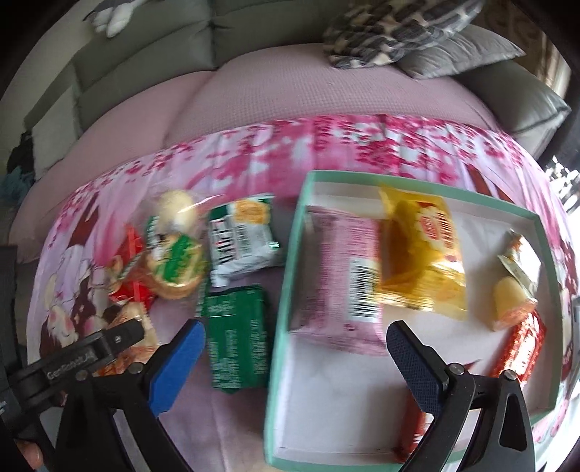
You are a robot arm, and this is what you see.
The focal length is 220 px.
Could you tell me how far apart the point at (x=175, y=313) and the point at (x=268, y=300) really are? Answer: The real-world distance between the point at (x=175, y=313) and the point at (x=268, y=300) is approximately 3.5 inches.
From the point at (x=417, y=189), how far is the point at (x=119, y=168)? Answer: The Euclidean distance from the point at (x=417, y=189) to the point at (x=119, y=168) measures 18.6 inches.
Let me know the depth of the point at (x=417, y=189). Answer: From the lens, the point at (x=417, y=189) is about 7.0 inches away.
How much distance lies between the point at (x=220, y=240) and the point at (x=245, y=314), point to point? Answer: Measured point to point, the point at (x=220, y=240) and the point at (x=245, y=314) are 2.5 inches apart.
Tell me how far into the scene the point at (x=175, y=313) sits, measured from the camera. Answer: The camera sees the point at (x=175, y=313) at a depth of 7.0 inches.
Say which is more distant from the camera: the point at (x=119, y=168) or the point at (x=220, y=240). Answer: Comparing the point at (x=119, y=168) with the point at (x=220, y=240), the object at greater depth is the point at (x=119, y=168).
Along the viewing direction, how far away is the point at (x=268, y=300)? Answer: The camera sees the point at (x=268, y=300) at a depth of 6.6 inches.
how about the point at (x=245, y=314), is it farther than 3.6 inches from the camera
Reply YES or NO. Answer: YES
